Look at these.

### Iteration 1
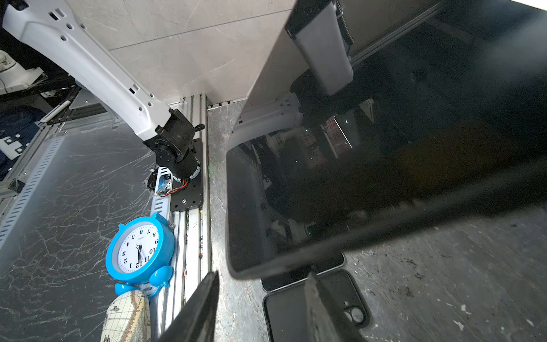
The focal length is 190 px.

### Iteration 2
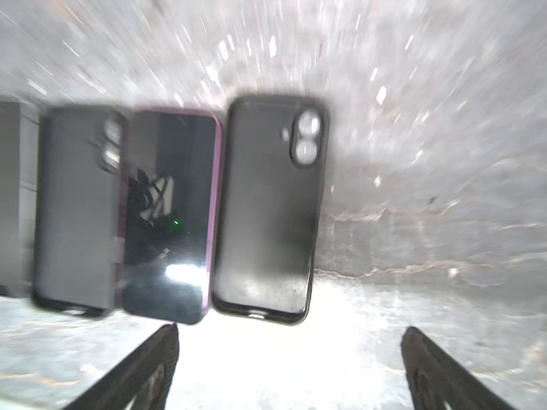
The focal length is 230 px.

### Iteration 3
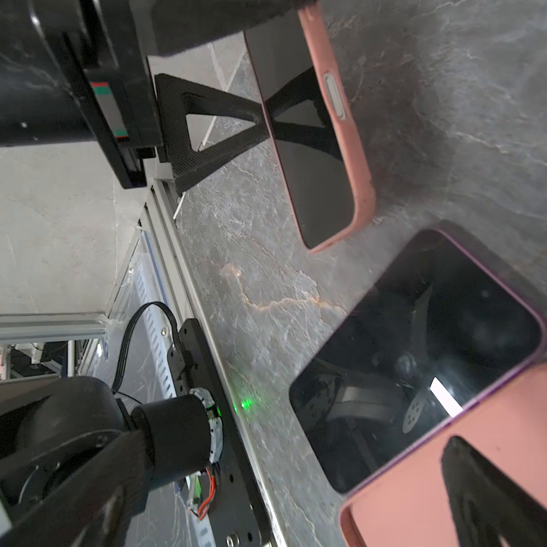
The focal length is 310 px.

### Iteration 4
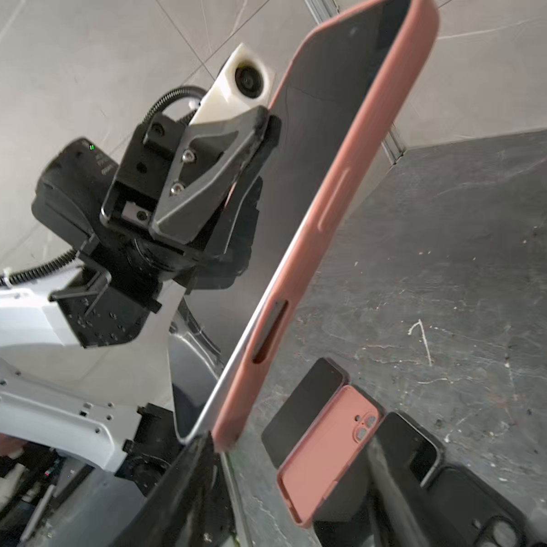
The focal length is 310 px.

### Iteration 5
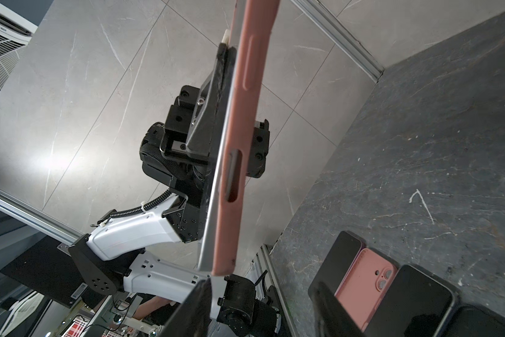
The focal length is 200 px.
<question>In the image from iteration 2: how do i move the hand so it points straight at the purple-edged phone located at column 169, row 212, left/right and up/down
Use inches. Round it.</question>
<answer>3 inches to the left / 0 inches up</answer>
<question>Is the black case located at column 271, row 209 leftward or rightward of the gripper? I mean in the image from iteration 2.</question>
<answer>Left</answer>
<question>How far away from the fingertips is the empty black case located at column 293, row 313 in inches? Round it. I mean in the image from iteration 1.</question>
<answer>Approximately 10 inches</answer>
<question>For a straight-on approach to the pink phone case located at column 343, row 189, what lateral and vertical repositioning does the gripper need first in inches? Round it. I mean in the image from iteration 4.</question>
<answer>1 inch to the right / 3 inches up</answer>
